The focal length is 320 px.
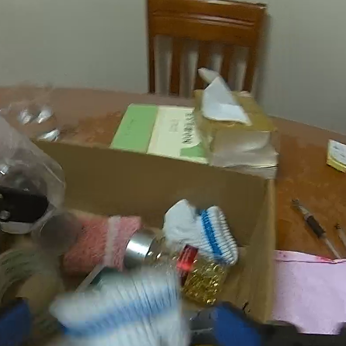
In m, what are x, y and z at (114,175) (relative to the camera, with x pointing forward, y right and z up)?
(0.336, -0.061, -0.002)

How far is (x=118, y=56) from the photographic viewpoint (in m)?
1.191

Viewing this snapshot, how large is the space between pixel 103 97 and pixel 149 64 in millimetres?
506

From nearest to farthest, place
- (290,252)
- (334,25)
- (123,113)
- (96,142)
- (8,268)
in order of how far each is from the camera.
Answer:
(8,268)
(290,252)
(96,142)
(123,113)
(334,25)

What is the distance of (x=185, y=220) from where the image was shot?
31.8 centimetres

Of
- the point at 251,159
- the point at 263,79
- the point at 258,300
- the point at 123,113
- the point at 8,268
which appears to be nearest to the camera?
the point at 258,300

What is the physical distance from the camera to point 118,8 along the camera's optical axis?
41.94 inches

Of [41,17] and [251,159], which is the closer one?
[251,159]

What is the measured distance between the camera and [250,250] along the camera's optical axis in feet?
1.076

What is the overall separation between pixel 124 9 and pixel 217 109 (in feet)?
2.785

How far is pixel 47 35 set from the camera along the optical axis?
1.176 metres

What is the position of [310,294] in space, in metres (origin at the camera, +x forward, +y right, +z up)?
(0.318, 0.156, -0.125)

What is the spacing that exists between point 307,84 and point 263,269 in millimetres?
1025

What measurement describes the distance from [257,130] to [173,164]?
5.93 inches

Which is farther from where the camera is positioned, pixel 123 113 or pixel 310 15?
pixel 310 15

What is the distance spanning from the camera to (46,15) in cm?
111.8

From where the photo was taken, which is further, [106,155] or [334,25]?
[334,25]

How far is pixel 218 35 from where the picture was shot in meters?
0.999

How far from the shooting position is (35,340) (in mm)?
253

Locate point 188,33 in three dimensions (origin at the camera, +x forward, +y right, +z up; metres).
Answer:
(1.017, 0.065, 0.465)

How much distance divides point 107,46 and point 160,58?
0.721 ft

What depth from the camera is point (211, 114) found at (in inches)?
16.02

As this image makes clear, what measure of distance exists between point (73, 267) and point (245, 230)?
18.4cm
